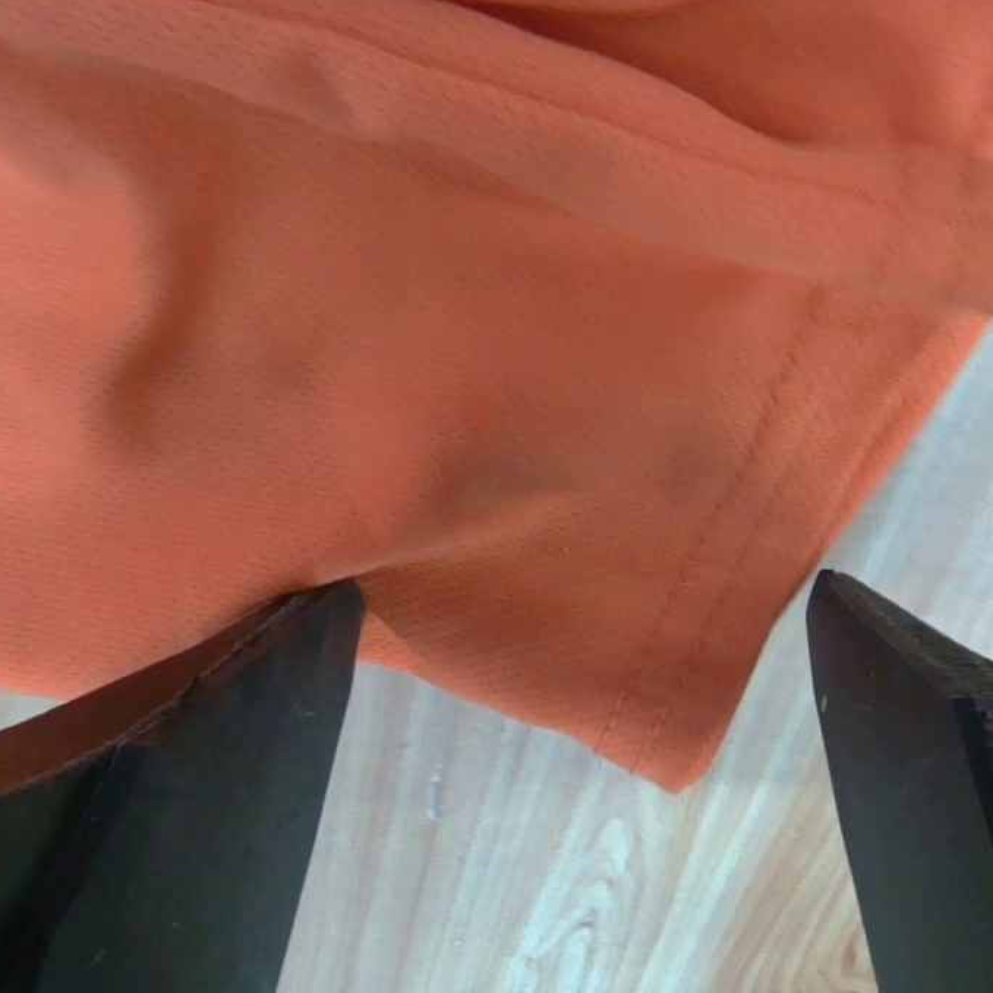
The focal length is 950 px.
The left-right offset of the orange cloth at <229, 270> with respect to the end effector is 1.8in left.
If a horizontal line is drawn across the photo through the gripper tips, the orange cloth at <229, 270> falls above it.
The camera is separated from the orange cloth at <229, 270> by 4.8in.
